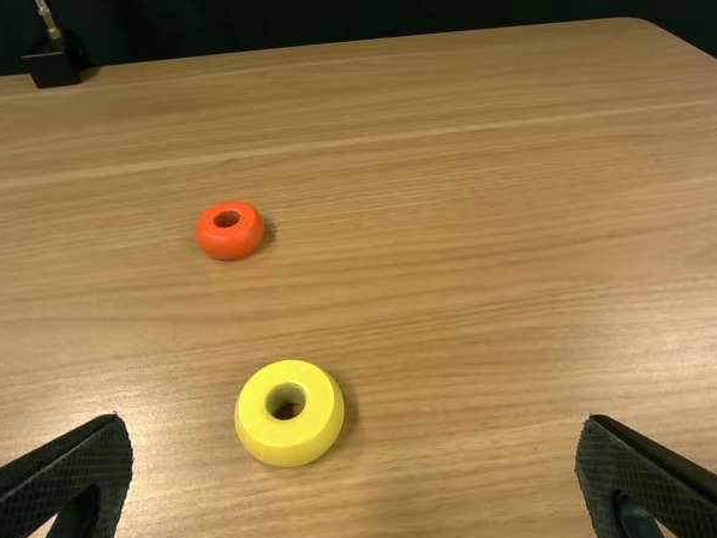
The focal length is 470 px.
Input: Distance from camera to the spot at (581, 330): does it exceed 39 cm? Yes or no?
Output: no
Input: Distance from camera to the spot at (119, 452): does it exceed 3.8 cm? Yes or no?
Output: yes
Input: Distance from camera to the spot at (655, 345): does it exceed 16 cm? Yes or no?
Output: yes
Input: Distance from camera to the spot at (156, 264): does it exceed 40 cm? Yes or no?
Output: no
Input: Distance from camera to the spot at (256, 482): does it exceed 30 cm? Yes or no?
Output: no
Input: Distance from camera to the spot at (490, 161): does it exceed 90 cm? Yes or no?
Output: no
